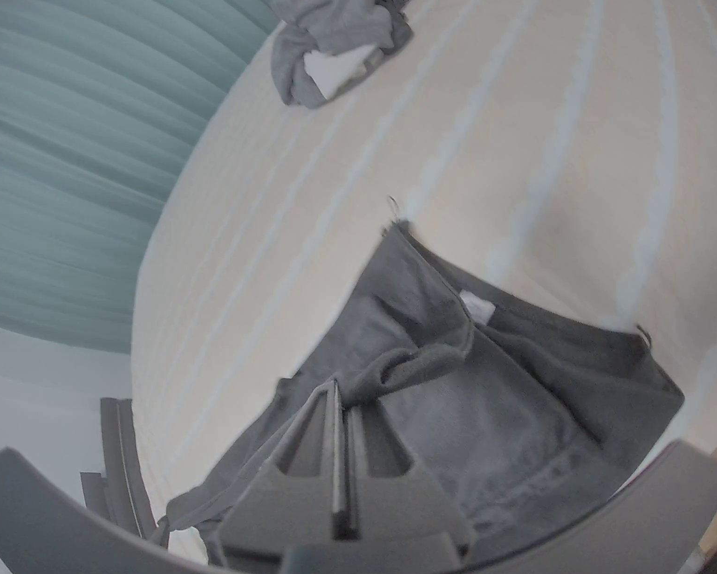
the surface at [517, 351] or the surface at [283, 176] nearer to camera
The surface at [517, 351] is closer.
the surface at [124, 244] or the surface at [262, 125] nearer to camera
The surface at [262, 125] is closer.
the surface at [126, 215] or the surface at [201, 156] nearer to camera
The surface at [201, 156] is closer.
If you measured straight from the surface at [124, 244] to the surface at [283, 176] with a ruler, what would you get?
It comes to 170.4cm.
How much distance separates the camera from the surface at [459, 161]?
Somewhere near 16.1cm.
